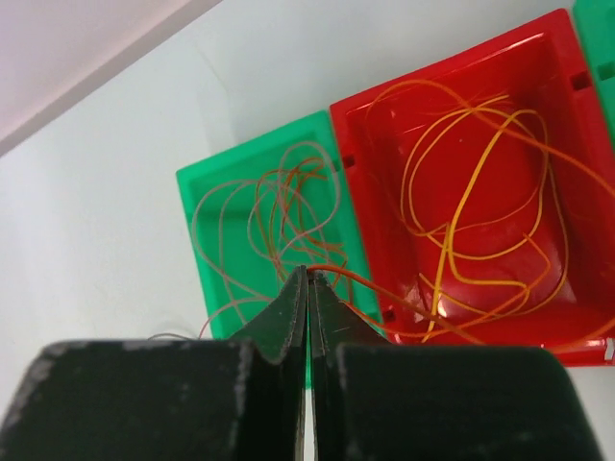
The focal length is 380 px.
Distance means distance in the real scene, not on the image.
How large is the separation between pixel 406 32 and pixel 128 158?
0.31m

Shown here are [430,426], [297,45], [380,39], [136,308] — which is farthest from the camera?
[136,308]

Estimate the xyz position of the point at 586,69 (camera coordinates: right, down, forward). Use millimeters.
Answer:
(120, -72, 163)

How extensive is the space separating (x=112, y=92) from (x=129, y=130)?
5.0 centimetres

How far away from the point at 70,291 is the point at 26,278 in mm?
93

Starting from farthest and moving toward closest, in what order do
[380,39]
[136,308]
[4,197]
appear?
[4,197], [136,308], [380,39]

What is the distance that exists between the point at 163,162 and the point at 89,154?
0.390ft

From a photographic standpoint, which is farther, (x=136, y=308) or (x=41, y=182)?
(x=41, y=182)

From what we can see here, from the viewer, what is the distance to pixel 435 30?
0.27 m

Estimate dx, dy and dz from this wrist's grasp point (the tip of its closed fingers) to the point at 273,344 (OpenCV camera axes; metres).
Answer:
(-0.007, 0.006, -0.073)

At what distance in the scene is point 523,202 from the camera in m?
0.24

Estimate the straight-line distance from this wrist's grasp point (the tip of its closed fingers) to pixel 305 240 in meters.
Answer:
0.15

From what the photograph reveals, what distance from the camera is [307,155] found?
254mm

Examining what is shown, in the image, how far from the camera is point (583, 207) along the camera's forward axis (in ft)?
0.62

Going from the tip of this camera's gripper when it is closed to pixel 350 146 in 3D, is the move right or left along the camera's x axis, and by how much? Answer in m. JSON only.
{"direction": "right", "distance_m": 0.023}

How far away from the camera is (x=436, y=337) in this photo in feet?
0.77

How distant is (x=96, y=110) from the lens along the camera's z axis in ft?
1.39

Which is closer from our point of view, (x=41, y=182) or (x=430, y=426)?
(x=430, y=426)

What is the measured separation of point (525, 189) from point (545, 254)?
0.142ft

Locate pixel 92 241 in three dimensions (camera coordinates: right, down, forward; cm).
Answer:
(-25.5, 1.0, 43.4)

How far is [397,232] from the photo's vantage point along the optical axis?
24.4 centimetres

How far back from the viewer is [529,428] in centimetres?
2.9

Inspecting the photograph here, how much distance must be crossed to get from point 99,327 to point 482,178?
0.43m

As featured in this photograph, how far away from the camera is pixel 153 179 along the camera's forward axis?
391 millimetres

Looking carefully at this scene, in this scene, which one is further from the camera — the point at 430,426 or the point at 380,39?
the point at 380,39

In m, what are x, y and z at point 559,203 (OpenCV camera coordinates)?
(0.152, -0.018, 0.228)

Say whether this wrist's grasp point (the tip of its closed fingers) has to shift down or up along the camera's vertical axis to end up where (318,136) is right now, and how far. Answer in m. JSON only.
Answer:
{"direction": "up", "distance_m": 0.073}
